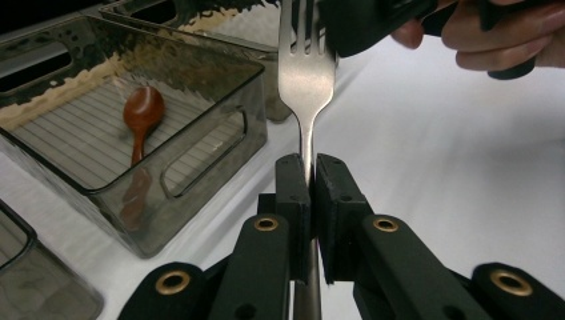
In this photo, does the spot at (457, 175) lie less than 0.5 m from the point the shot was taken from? yep
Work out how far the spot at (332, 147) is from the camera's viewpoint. It's 0.277 m away.
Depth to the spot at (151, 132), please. The spot at (151, 132) sits about 0.293 m away.
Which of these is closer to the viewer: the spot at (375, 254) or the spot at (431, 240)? Should be the spot at (375, 254).
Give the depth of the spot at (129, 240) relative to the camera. Depth: 0.180 m.
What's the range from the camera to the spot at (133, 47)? 0.318 m.
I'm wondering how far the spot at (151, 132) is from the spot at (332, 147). I get 0.182 m.
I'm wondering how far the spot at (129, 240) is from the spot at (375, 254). The distance is about 0.168 m.
